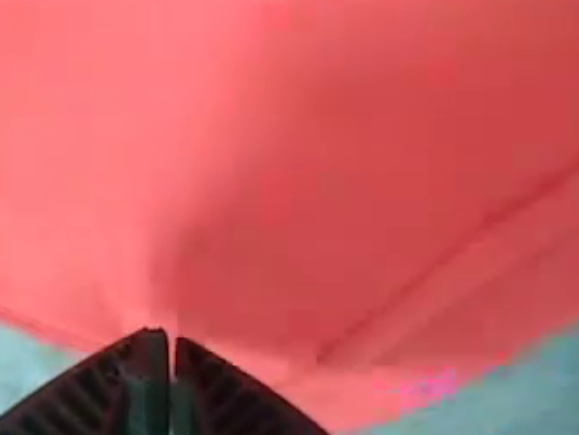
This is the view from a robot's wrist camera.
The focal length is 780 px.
In camera coordinates, the red shirt @ column 173, row 37 has a depth of 0.129 meters.
The range from the camera to point column 160, row 91 is 0.135 meters.
The camera's distance to point column 531, row 105 comes out to 0.132 meters.
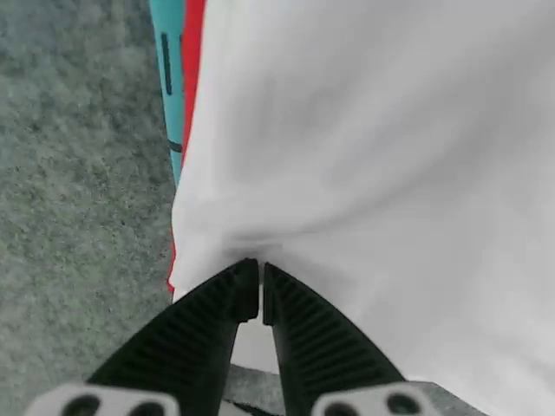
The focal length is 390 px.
In camera coordinates, the teal shirt @ column 166, row 52 has a depth of 0.117 meters.
The range from the camera to point column 7, row 61 is 0.155 meters.
The camera's distance to point column 166, row 105 comes out to 0.124 meters.
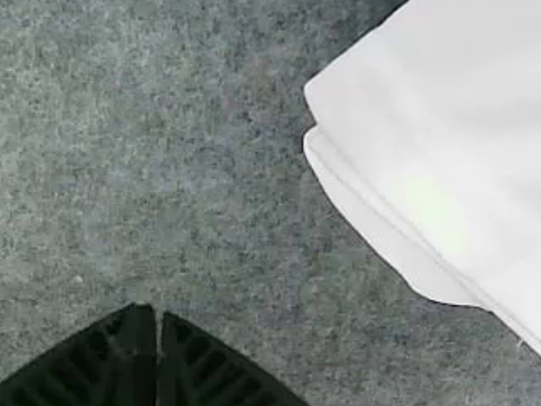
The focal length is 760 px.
In camera coordinates, point column 125, row 344 has a depth of 0.120 meters.
The range from the camera to point column 206, row 305 is 0.229 meters.
The camera's distance to point column 230, row 162 comes out to 0.212 meters.
